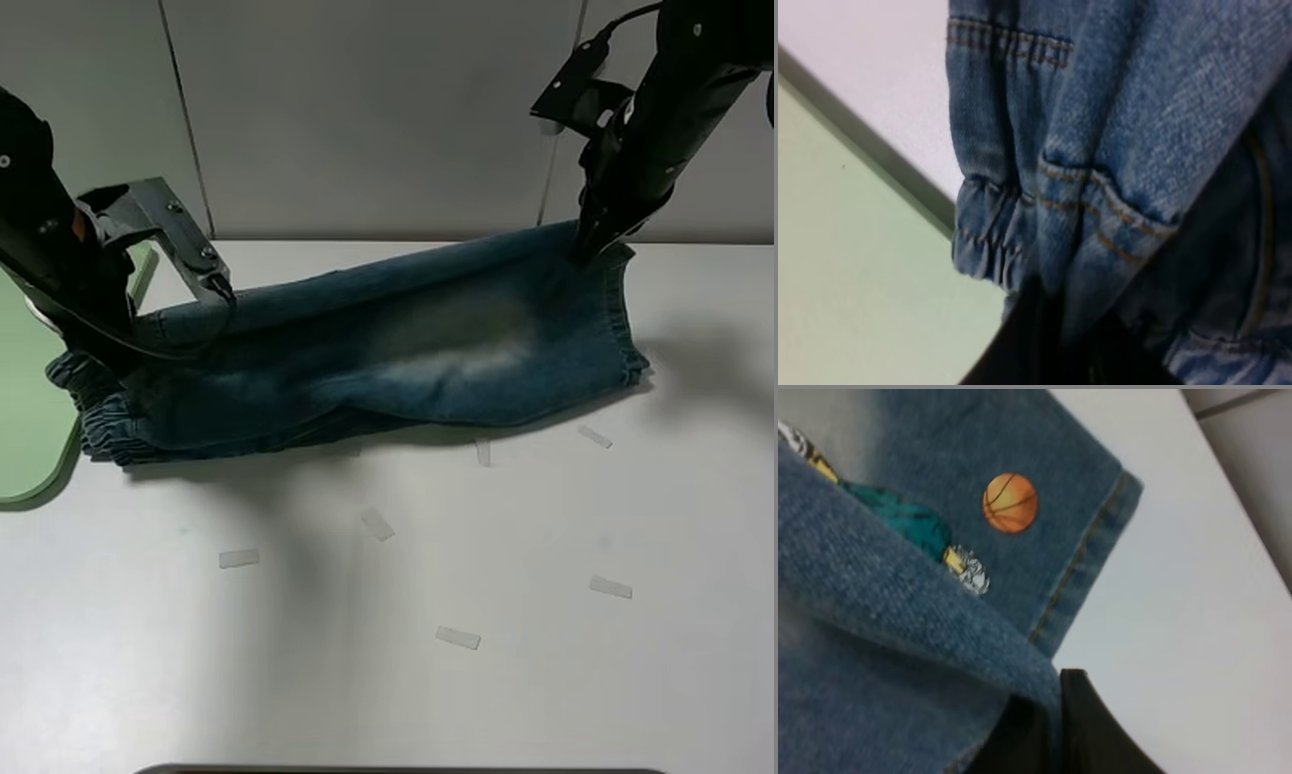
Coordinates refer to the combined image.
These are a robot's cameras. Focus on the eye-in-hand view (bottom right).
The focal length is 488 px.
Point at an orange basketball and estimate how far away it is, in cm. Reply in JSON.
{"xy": [1011, 503], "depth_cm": 24.2}
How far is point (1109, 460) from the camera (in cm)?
25.8
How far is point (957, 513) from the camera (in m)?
0.233
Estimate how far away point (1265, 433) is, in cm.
25.1
